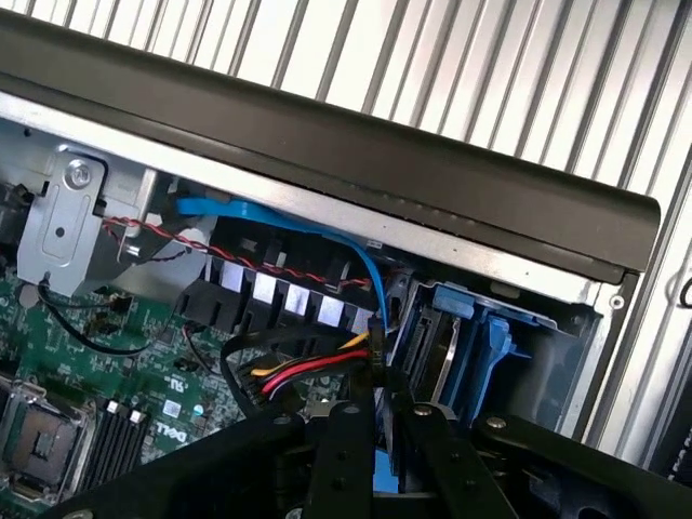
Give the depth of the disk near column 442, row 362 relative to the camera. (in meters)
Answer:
Looks like 0.184 meters.
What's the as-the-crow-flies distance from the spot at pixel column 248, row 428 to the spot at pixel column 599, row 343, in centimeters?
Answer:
My estimate is 13.2 centimeters.
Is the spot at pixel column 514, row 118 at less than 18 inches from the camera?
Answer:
yes
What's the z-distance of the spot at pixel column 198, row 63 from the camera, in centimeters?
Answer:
Maybe 36.3 centimeters.
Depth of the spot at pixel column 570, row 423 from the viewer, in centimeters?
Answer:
It's roughly 15.9 centimeters from the lens.
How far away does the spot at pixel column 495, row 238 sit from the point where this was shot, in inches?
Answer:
Its depth is about 6.4 inches.
